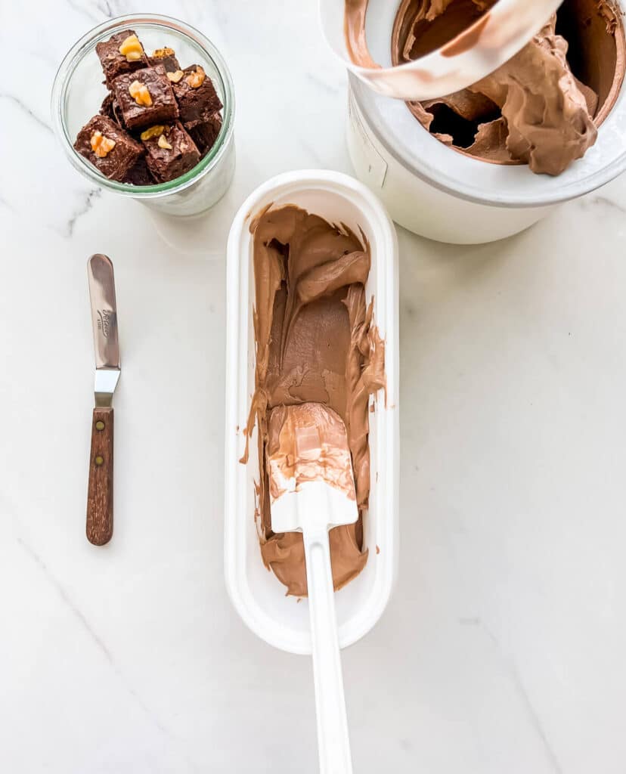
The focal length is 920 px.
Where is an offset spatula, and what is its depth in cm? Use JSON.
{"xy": [103, 399], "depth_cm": 60.5}
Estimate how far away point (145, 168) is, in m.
0.553
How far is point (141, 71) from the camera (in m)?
0.535
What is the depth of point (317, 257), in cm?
57.9
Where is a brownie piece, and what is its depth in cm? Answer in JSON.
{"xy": [108, 147], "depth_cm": 53.7}
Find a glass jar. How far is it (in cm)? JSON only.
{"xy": [91, 95], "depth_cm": 57.8}
